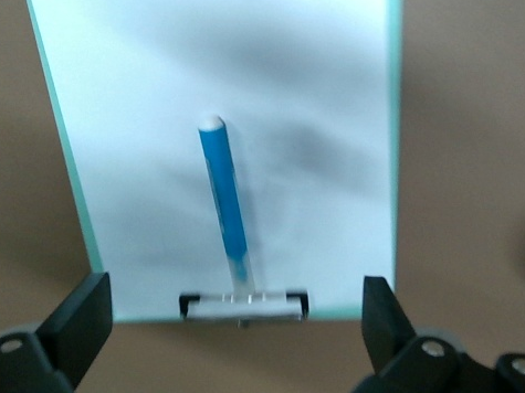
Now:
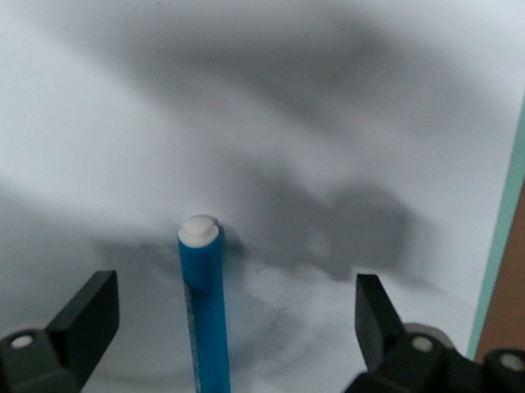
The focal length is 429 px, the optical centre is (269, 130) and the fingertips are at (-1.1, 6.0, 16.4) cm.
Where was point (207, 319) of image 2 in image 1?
[223, 182]
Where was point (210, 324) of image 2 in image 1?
[226, 184]
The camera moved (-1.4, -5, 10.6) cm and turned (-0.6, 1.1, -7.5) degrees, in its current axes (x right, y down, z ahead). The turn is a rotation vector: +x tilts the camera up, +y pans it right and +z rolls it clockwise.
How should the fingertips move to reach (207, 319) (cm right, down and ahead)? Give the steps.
Match in image 1: (223, 182)
Lens distortion: small
With the camera's turn undone = (223, 182) rotated by (0.6, -1.1, 7.5) degrees = (209, 171)
Disparity in y = 171 - 319 = -148 px
Pixels from centre = 171 - 130 = 41 px
Depth = (focal length * move down - pixels from centre * move ahead) / disparity = (429 * (-5) - 41 * 10.6) / (-148) = (-2145 - 434.6) / (-148) = -2579.6 / (-148) = 17.4 cm
Right of the camera = (x - centre x) * depth / focal length = (207 - 269) * 17.4 / 429 = -2.5 cm
Down from the camera = (y - centre y) * depth / focal length = (319 - 130) * 17.4 / 429 = 7.7 cm
Offset = (right, down, depth) - fingertips = (-2.5, 7.7, 17.4) - (-1.1, 6.0, 16.4) = (-1.4, 1.7, 1.0) cm
Between the fingers? no
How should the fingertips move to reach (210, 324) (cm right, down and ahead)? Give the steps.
Match in image 1: (226, 184)
Lens distortion: small
With the camera's turn undone = (226, 184) rotated by (0.6, -1.1, 7.5) degrees = (211, 173)
Disparity in y = 173 - 324 = -151 px
Pixels from centre = 173 - 130 = 43 px
Depth = (focal length * move down - pixels from centre * move ahead) / disparity = (429 * (-5) - 43 * 10.6) / (-151) = (-2145 - 455.8) / (-151) = -2600.8 / (-151) = 17.2 cm
Right of the camera = (x - centre x) * depth / focal length = (210 - 269) * 17.2 / 429 = -2.4 cm
Down from the camera = (y - centre y) * depth / focal length = (324 - 130) * 17.2 / 429 = 7.8 cm
Offset = (right, down, depth) - fingertips = (-2.4, 7.8, 17.2) - (-1.1, 6.0, 16.4) = (-1.3, 1.8, 0.8) cm
Between the fingers? no
